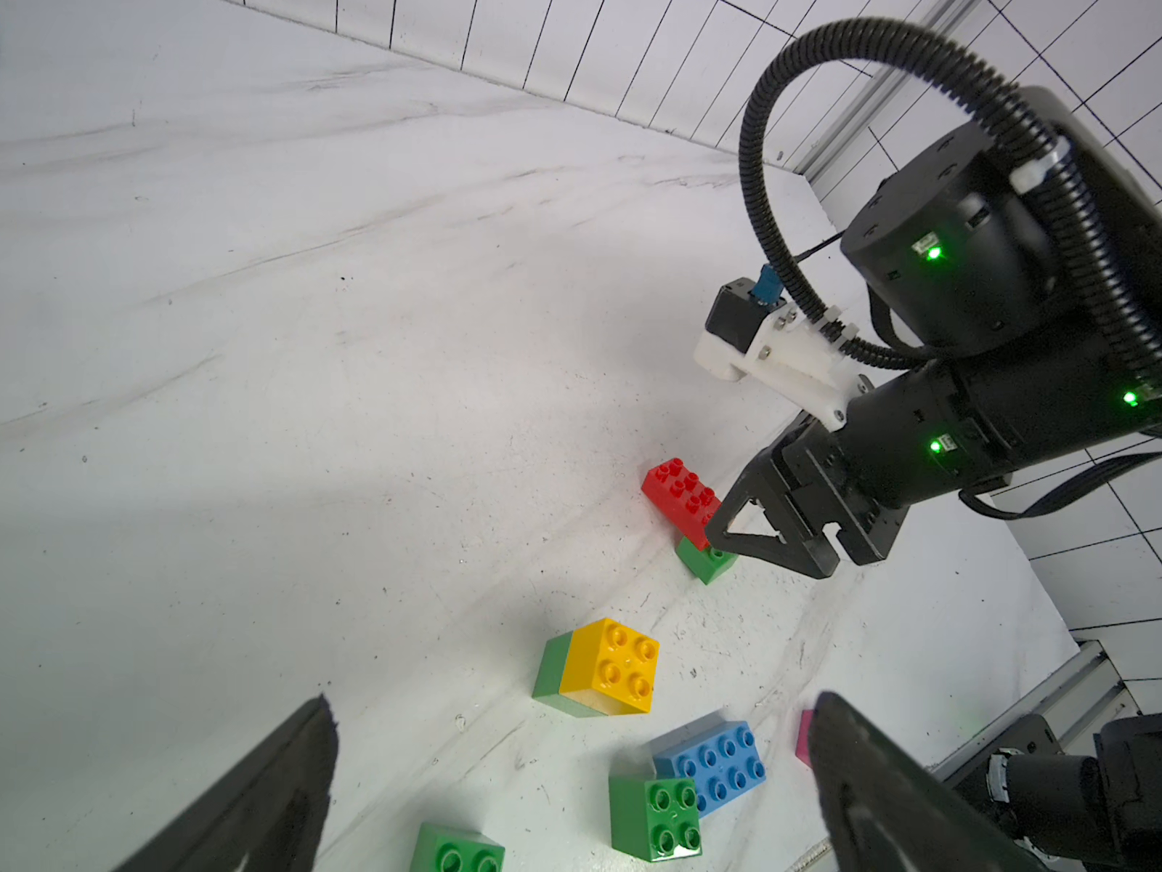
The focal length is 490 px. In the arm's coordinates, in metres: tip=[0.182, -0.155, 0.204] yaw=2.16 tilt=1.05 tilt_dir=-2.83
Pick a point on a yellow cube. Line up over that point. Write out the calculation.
Yellow cube: at (612, 658)
Going straight down, the gripper lands at: (386, 727)
Gap right in the image ~ 0.085 m
Gap up in the image ~ 0.026 m
Image right, in the arm's axes = (cos(yaw), sin(yaw)) = (cos(2.16), sin(2.16)) = (-0.556, 0.831)
Image up, in the arm's axes = (-sin(yaw), cos(yaw)) = (-0.831, -0.556)
Move = gap right * image right + gap up * image up = 0.085 * (-0.556, 0.831) + 0.026 * (-0.831, -0.556) = (-0.069, 0.056) m
Goal = tip + move = (0.182, -0.155) + (-0.069, 0.056) = (0.113, -0.099) m
Distance to move = sqrt((-0.069)**2 + 0.056**2) = 0.089 m
Lined up to begin with (within 0.02 m)? 0.089 >= 0.02, so no
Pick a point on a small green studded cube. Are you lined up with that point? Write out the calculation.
Small green studded cube: at (656, 830)
Going straight down, the gripper lands at: (386, 727)
Gap right in the image ~ 0.127 m
Gap up in the image ~ -0.040 m
Image right, in the arm's axes = (cos(yaw), sin(yaw)) = (cos(2.16), sin(2.16)) = (-0.556, 0.831)
Image up, in the arm's axes = (-sin(yaw), cos(yaw)) = (-0.831, -0.556)
Move = gap right * image right + gap up * image up = 0.127 * (-0.556, 0.831) + (-0.040) * (-0.831, -0.556) = (-0.037, 0.128) m
Goal = tip + move = (0.182, -0.155) + (-0.037, 0.128) = (0.145, -0.027) m
Distance to move = sqrt((-0.037)**2 + 0.128**2) = 0.133 m
Lined up (within 0.02 m)? 0.133 >= 0.02, so no
